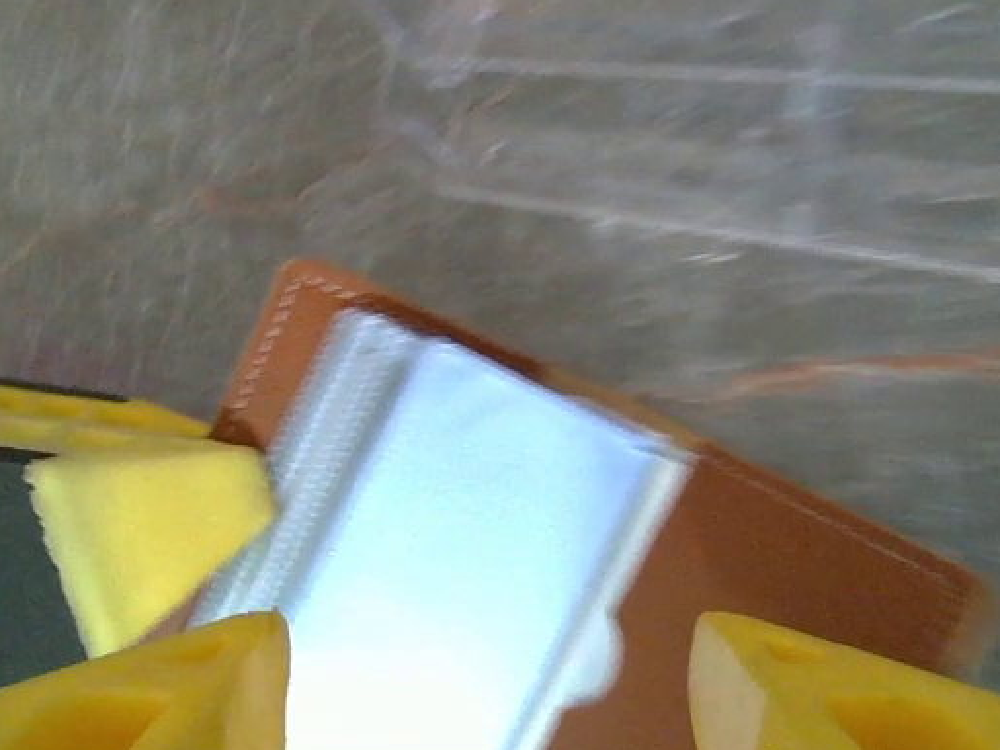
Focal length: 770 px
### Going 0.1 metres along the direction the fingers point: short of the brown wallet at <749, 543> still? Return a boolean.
false

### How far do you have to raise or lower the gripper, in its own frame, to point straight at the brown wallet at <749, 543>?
You'd move 0.021 metres down.

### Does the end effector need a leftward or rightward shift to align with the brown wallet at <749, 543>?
Easy: right.

